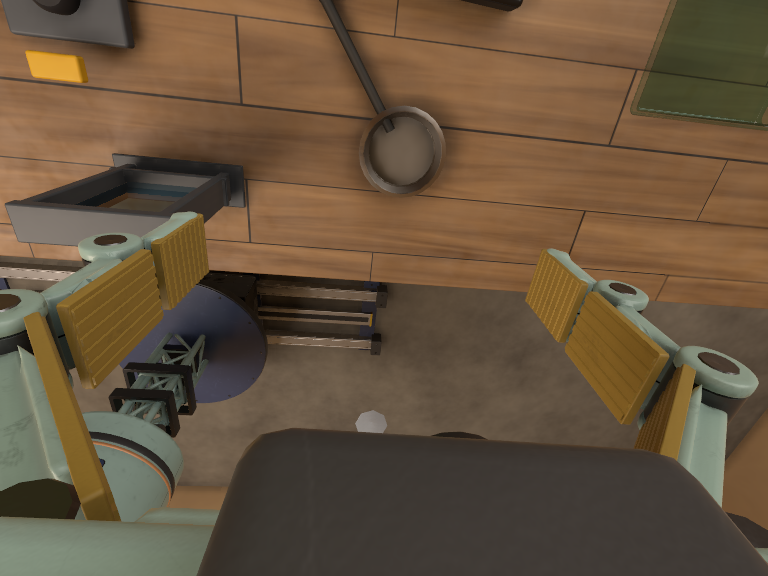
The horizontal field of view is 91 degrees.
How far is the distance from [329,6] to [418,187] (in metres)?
0.22

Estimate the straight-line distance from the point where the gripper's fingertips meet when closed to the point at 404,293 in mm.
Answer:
1281

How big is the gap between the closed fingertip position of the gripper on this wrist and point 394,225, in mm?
350

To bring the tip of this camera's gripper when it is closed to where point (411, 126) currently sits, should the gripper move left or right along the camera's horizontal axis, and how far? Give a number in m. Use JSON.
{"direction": "right", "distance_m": 0.040}

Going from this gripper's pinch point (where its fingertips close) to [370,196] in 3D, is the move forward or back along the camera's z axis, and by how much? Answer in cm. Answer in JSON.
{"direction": "forward", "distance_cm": 32.0}

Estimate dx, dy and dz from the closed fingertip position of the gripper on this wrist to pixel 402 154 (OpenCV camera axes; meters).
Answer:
(0.029, -0.159, 0.291)

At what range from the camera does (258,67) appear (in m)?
0.45

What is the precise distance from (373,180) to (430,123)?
0.10 m

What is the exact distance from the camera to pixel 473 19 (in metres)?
0.43

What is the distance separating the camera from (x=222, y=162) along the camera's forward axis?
1.617 ft

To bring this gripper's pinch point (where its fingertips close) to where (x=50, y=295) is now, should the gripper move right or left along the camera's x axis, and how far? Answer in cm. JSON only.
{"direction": "left", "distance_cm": 9.7}

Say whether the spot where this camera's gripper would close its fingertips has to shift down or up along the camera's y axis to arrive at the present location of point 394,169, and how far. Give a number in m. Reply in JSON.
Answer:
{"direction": "up", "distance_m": 0.142}

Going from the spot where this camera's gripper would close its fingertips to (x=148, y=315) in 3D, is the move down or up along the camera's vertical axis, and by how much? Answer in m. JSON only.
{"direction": "down", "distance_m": 0.026}

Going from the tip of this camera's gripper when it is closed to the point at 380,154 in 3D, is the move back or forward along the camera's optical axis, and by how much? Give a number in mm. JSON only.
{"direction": "forward", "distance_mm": 290}

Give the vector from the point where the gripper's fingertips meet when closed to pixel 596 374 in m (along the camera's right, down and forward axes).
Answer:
(0.090, 0.050, -0.052)

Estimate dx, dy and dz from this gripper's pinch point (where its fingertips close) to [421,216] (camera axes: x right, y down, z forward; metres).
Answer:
(0.059, -0.087, 0.338)

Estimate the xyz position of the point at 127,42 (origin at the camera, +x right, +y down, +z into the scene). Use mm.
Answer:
(-280, -268, 413)

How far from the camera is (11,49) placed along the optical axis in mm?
424

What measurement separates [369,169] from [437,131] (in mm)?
96

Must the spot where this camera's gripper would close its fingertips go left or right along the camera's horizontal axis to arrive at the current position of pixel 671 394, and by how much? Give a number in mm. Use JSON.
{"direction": "right", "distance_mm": 87}
